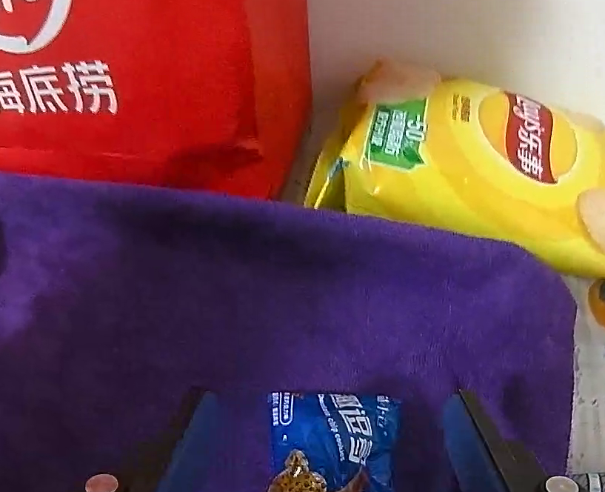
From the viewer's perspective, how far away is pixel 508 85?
258mm

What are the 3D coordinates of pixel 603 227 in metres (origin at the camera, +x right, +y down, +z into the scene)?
(0.154, -0.012, 0.199)

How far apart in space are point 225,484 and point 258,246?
106 millimetres

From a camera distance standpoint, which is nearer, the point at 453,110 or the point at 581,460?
the point at 581,460

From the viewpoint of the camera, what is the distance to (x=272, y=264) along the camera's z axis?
0.211m

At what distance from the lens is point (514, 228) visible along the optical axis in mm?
200

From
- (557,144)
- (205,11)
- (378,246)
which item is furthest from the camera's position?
(557,144)

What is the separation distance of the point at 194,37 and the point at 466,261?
14.3 centimetres

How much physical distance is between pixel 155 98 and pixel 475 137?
153mm

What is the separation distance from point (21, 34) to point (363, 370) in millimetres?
214

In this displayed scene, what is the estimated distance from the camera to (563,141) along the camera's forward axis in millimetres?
218

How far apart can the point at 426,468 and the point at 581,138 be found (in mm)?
197

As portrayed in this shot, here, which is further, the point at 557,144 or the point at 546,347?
the point at 557,144

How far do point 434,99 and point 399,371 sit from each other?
141 mm

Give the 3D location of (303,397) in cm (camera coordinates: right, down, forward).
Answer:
(0.0, 5.9, 17.1)

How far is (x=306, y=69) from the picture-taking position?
0.269m

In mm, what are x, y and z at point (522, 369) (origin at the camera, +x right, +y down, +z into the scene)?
(86, 48, 160)

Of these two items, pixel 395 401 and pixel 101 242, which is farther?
pixel 101 242

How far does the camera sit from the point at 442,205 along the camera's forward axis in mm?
203

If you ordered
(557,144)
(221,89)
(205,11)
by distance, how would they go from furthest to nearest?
(557,144) → (221,89) → (205,11)

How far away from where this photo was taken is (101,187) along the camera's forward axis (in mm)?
218

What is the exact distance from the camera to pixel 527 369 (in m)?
0.160

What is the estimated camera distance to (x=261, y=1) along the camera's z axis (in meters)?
0.159
